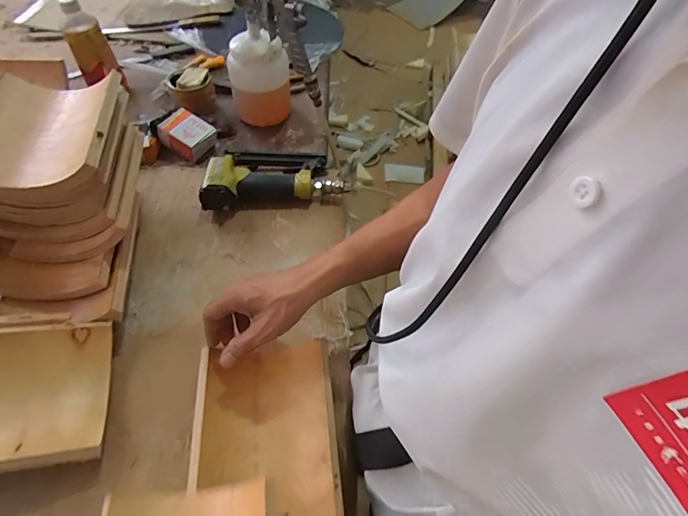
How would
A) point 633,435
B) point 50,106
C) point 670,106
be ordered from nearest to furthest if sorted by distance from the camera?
point 670,106 < point 633,435 < point 50,106

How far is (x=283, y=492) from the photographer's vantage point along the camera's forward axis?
409mm

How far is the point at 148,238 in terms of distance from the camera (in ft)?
1.983

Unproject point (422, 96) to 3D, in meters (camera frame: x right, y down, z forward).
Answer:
(0.394, -0.814, 2.050)

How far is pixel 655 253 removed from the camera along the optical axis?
150 mm

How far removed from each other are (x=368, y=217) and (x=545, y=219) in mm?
1466

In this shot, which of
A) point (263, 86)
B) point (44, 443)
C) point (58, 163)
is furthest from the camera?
point (263, 86)

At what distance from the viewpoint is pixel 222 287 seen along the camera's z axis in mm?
552

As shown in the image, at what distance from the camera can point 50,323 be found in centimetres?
45.2

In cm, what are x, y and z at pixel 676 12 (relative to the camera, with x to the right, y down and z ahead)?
(11.6, -8.6, 14.4)

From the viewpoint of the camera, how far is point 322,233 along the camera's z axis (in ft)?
2.037

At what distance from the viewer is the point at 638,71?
0.155 m

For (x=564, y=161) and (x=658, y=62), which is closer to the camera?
(x=658, y=62)

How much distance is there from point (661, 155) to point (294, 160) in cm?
58.9

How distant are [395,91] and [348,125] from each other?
475 mm

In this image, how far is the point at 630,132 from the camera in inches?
6.06

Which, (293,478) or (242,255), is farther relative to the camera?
(242,255)

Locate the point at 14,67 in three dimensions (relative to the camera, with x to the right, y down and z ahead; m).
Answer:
(-0.499, -0.288, 0.589)

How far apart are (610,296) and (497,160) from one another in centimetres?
9.1

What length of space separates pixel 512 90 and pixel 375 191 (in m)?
1.485

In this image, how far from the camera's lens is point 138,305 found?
20.83 inches

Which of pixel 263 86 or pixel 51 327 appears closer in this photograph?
pixel 51 327

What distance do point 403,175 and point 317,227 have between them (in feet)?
4.072
